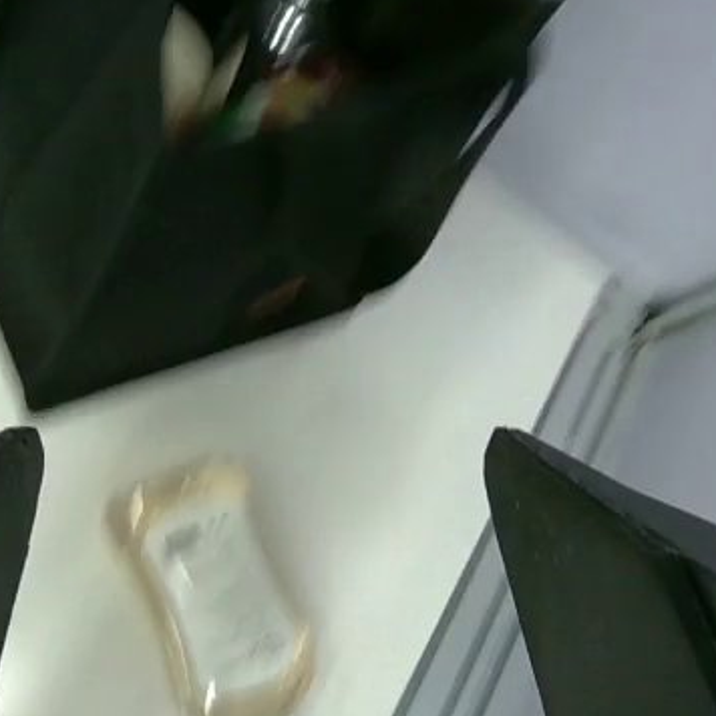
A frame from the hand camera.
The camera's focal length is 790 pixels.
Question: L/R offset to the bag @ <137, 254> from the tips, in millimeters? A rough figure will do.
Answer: left: 56mm

